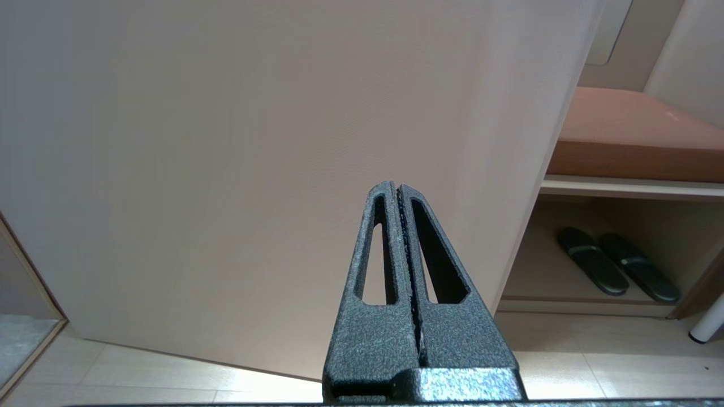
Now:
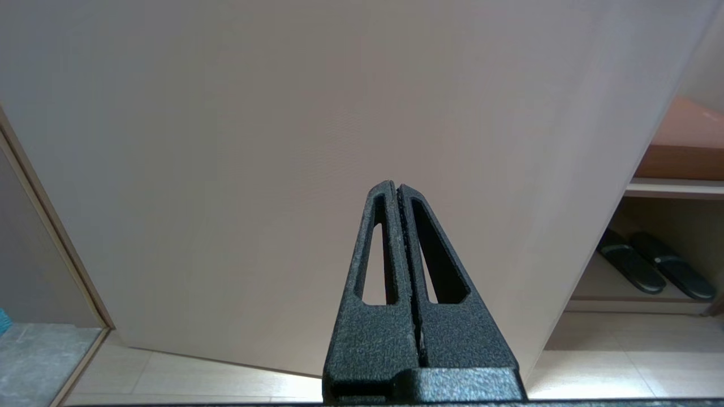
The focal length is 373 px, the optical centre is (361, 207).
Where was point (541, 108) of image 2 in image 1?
[442, 101]
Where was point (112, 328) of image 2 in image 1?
[67, 320]
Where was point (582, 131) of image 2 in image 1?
[486, 125]
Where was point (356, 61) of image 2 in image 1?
[257, 55]
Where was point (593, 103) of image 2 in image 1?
[492, 96]
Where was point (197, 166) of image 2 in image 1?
[122, 159]
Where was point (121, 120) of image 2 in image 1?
[44, 113]
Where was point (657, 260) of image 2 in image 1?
[624, 261]
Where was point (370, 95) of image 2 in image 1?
[276, 89]
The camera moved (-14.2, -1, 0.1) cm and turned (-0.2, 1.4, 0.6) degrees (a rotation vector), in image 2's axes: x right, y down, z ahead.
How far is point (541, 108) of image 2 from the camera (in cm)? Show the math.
Match in image 1: (442, 101)
Lens distortion: small
Corrected for the turn = (442, 101) rotated by (0.2, -1.4, -0.6) degrees = (431, 99)
Shift in x = 431 - 541 = -110 px
Pixels from centre = 431 - 361 = 70 px
Depth = (focal length * move right - pixels from centre * move ahead) / shift = (373 * (-14.2) - 70 * 0.1) / (-110) = (-5296.6 - 7) / (-110) = -5303.6 / (-110) = 48.2 cm
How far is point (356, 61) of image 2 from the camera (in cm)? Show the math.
Match in image 1: (257, 55)
Lens distortion: small
Corrected for the turn = (257, 55) rotated by (0.2, -1.4, -0.6) degrees = (245, 54)
Shift in x = 245 - 356 = -111 px
Pixels from centre = 245 - 361 = -116 px
Depth = (focal length * move right - pixels from centre * move ahead) / shift = (373 * (-14.2) - (-116) * 0.1) / (-111) = (-5296.6 - (-11.6)) / (-111) = -5285 / (-111) = 47.6 cm
